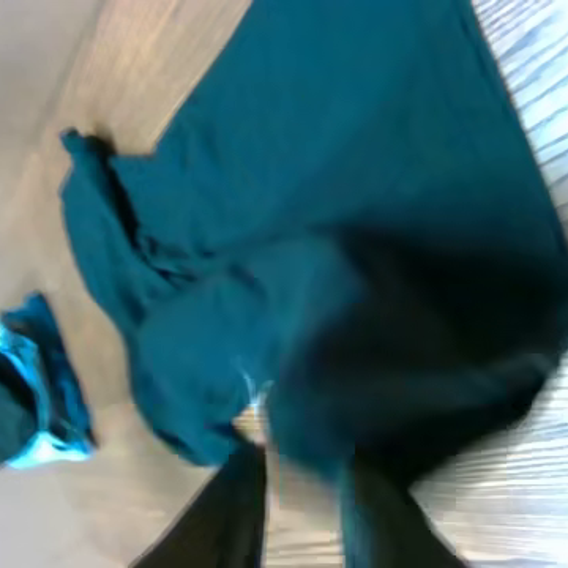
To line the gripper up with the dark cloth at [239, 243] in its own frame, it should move 5.4 centimeters left and 7.8 centimeters down.
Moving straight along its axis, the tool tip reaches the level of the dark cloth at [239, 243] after 33.2 centimeters.
